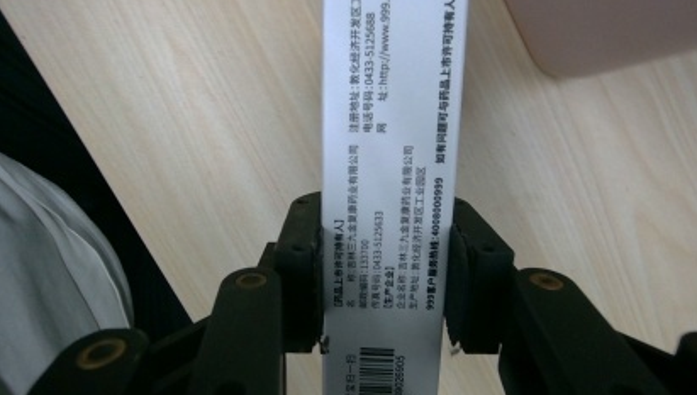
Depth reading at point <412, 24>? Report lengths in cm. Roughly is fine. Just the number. 8
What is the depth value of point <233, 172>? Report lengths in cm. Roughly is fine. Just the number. 19
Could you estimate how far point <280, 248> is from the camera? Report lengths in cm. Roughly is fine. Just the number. 8
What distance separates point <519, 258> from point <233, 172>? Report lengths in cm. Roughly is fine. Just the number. 16
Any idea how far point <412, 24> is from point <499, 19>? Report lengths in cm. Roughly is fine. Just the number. 13
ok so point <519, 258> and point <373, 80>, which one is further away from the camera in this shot point <519, 258>
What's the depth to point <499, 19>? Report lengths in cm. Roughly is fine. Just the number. 18
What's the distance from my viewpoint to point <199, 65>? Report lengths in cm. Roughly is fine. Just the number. 18
